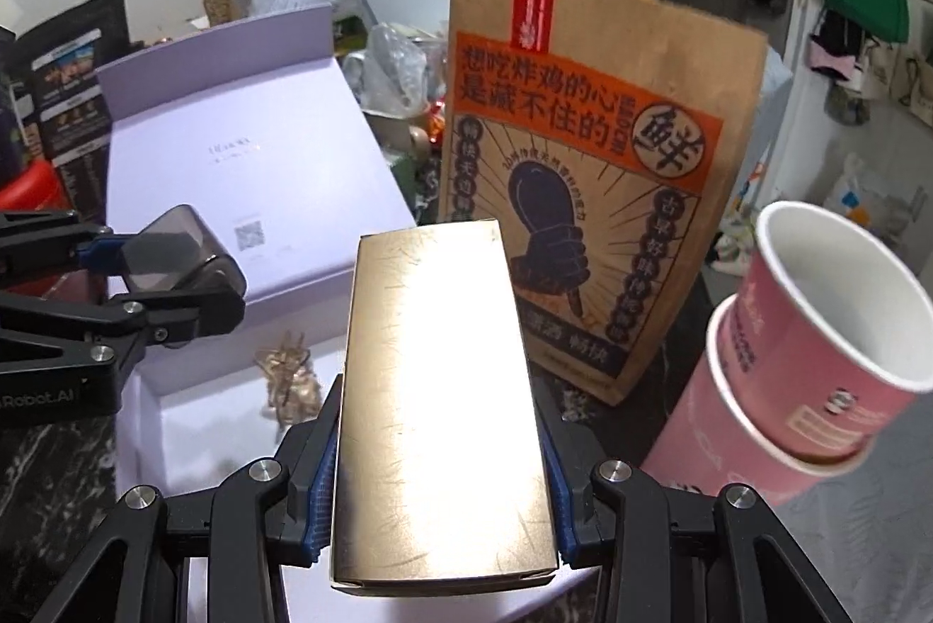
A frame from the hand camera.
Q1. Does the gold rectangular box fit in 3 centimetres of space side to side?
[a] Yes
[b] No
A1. b

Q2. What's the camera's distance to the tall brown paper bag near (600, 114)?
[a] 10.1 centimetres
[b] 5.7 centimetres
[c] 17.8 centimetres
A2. c

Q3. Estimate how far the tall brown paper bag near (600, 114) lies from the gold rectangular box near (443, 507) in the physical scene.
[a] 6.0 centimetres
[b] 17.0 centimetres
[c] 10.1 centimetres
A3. b

